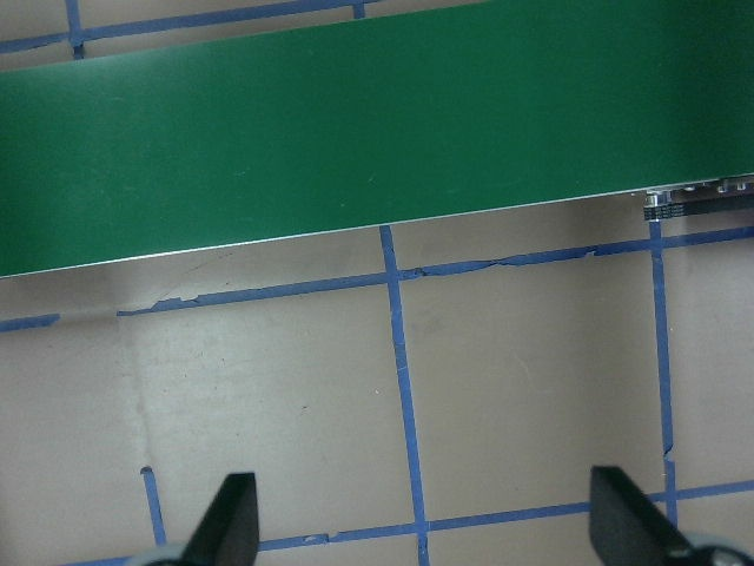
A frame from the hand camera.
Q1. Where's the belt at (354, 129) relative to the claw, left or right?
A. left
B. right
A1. A

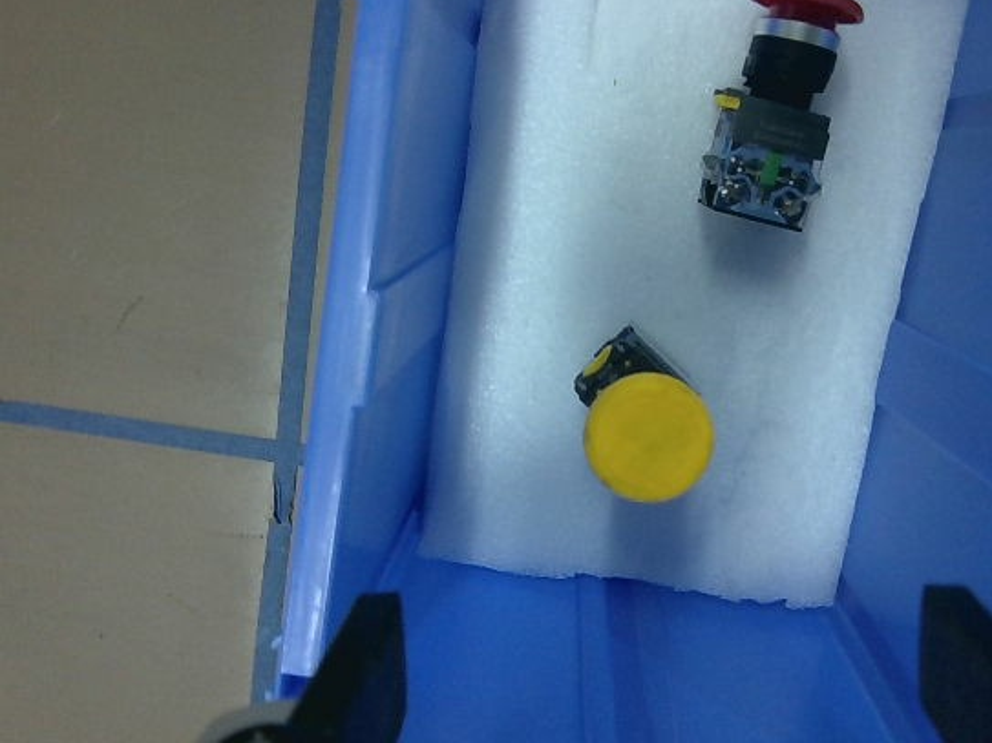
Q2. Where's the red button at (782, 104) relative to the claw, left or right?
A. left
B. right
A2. B

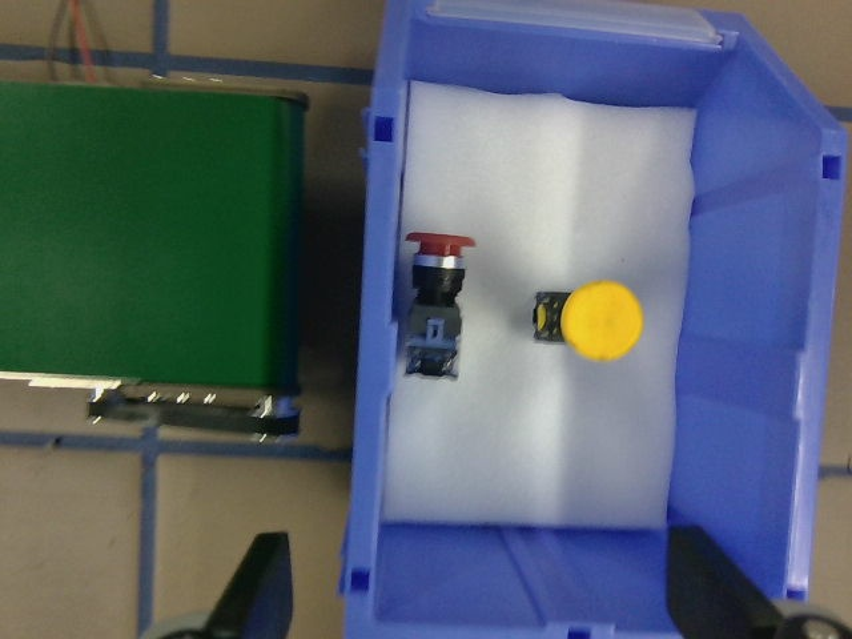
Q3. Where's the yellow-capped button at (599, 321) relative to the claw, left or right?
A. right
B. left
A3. A

